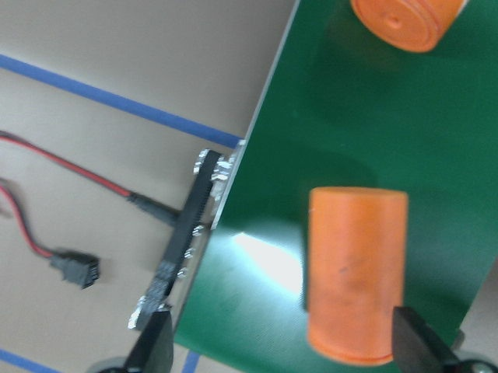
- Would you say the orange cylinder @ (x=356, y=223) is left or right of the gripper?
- right
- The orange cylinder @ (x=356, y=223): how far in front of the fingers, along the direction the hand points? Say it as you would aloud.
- two centimetres
